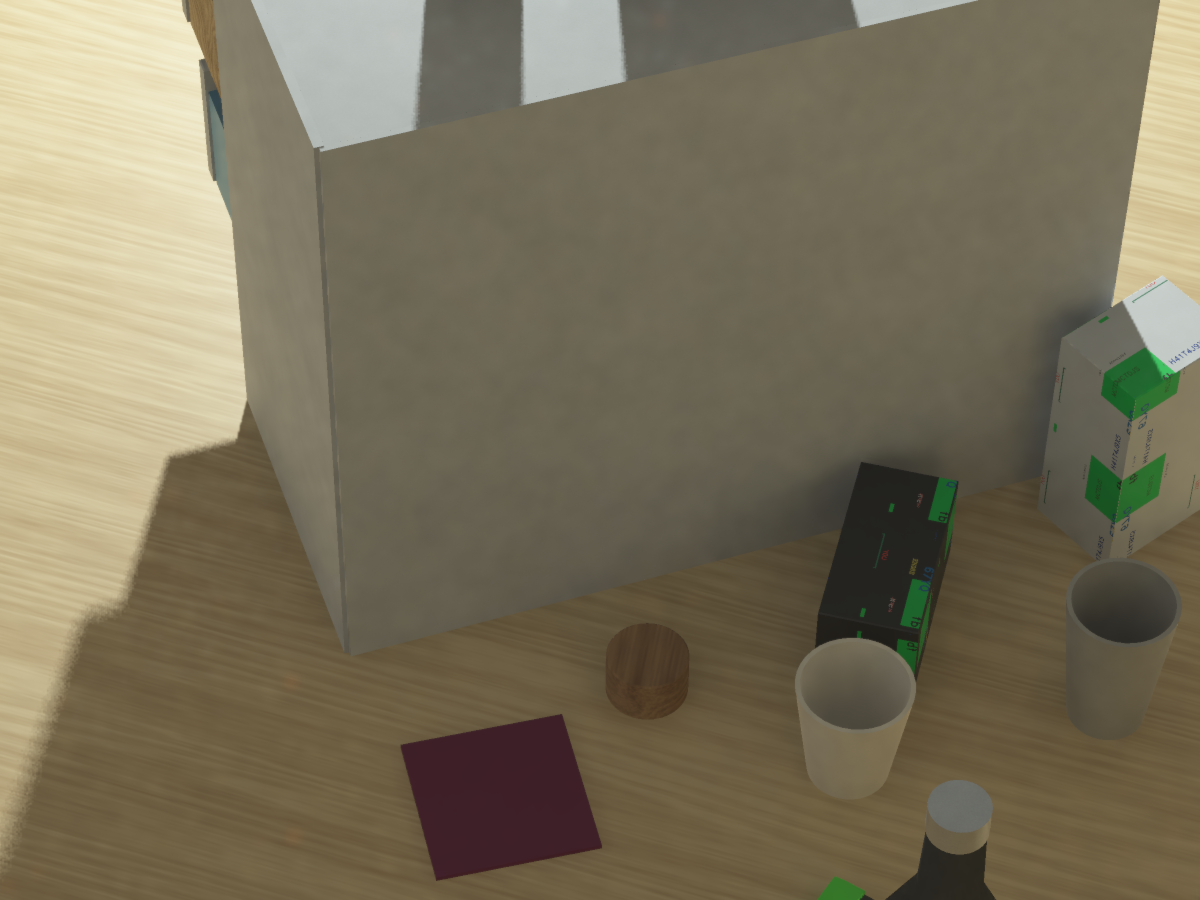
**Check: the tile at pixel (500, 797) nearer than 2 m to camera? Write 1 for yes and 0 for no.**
0

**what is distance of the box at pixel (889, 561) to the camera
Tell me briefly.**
2.42 m or so.

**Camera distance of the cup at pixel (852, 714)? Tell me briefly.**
Roughly 2.40 m from the viewpoint.

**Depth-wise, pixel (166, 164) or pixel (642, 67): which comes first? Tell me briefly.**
Pixel (642, 67) is the nearer one.

